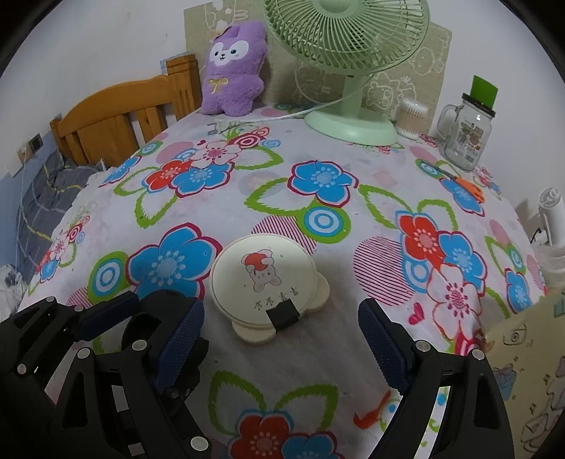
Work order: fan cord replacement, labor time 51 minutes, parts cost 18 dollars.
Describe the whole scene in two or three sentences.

A table covered with a colorful floral cloth holds a round white object with a small animal picture on top. Behind it are a purple plush toy, a pale green fan and a clear jar with a green lid. Black gripper parts reach in from the bottom of the view, and a wooden chair stands at the back left.

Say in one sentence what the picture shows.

The picture shows a black gripper near a round white object on a flower-patterned tablecloth, with household items in the background.

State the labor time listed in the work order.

The labor time listed is 51 minutes.

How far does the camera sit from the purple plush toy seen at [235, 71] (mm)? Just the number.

303

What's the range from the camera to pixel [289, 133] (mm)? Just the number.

307

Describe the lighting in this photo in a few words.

Bright, soft indoor light.

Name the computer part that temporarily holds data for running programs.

RAM (random-access memory).

